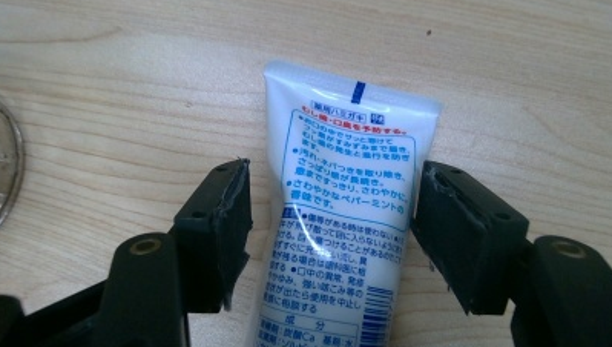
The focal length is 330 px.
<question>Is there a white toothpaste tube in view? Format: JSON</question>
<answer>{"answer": true}</answer>
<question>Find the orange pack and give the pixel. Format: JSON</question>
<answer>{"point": null}</answer>
